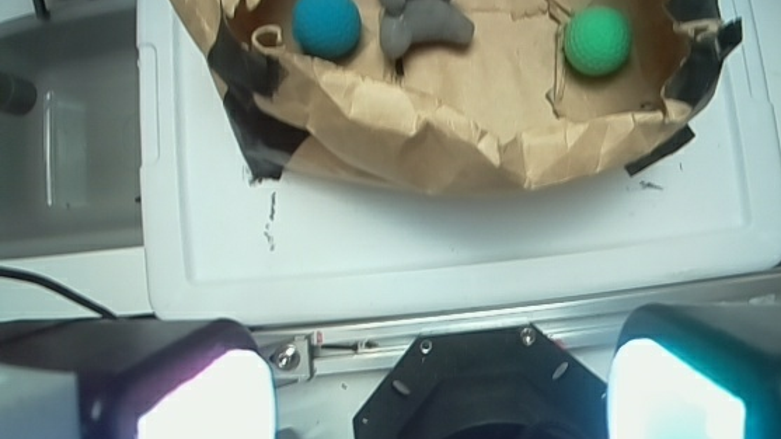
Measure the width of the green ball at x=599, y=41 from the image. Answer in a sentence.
Edge to edge, the green ball at x=599, y=41 spans 38 mm.
